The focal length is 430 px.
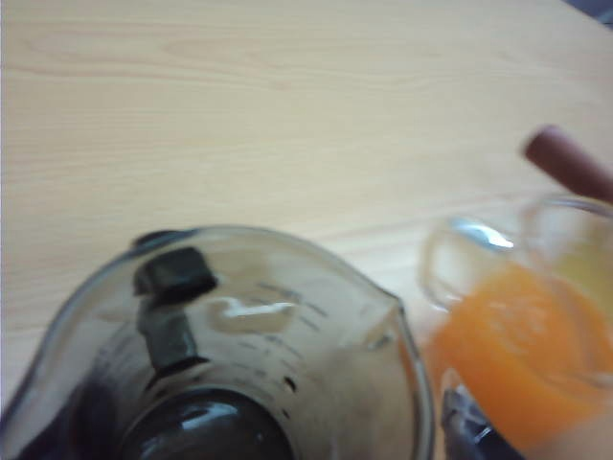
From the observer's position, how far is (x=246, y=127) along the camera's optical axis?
0.691 ft

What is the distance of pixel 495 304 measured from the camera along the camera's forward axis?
122mm

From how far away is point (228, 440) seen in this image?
4.49 inches

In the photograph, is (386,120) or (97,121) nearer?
(97,121)

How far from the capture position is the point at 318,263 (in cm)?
16.5

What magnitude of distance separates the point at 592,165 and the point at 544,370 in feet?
0.38

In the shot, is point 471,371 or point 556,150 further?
point 556,150

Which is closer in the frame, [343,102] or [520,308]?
[520,308]

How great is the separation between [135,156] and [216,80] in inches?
3.02

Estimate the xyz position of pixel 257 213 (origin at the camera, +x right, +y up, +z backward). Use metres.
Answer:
(-0.023, 0.007, -0.174)

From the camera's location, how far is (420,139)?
0.827 feet

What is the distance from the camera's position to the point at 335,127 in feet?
0.77

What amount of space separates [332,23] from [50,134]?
23.3 cm

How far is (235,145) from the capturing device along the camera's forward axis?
199 millimetres

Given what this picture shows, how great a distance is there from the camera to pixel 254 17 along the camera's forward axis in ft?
0.98

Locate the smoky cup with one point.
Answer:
(240,346)

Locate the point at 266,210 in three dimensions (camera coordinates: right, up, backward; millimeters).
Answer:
(-19, 9, -177)
